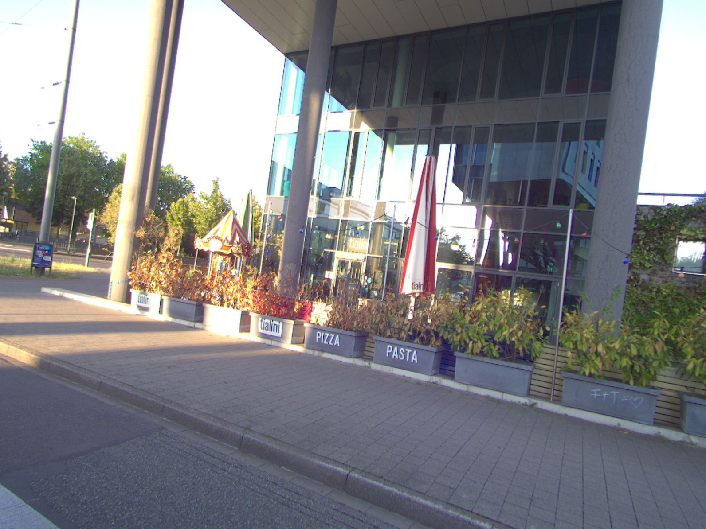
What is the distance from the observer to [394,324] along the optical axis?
7.48m

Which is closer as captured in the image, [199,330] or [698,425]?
[698,425]

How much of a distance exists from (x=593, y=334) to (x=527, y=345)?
2.62ft

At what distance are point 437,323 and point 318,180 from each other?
12.6 metres

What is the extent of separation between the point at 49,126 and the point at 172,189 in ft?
197

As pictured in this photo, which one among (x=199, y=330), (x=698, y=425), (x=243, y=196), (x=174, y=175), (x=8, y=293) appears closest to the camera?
(x=698, y=425)

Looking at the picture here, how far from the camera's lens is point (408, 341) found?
701cm

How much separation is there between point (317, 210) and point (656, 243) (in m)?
13.0

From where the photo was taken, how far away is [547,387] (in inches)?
245

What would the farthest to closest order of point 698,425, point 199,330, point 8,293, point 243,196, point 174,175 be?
point 174,175, point 243,196, point 8,293, point 199,330, point 698,425

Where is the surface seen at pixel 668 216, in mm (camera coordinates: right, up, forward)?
(11694, 1706, 16857)

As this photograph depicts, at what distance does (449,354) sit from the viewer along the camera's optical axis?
688 centimetres

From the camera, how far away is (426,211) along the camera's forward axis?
421 inches

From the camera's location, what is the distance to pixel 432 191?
1080 centimetres

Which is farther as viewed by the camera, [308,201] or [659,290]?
[659,290]

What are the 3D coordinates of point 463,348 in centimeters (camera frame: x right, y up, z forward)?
(171, -126, 689)

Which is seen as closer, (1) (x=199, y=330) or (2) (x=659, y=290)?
(1) (x=199, y=330)

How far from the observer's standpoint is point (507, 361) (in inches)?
252

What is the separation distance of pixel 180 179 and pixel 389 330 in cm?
7798

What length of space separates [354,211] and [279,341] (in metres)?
10.1

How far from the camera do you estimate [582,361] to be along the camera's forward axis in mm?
5832

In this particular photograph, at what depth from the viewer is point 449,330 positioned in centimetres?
688

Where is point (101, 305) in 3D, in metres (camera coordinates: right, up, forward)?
(-6.09, -0.95, 10.29)
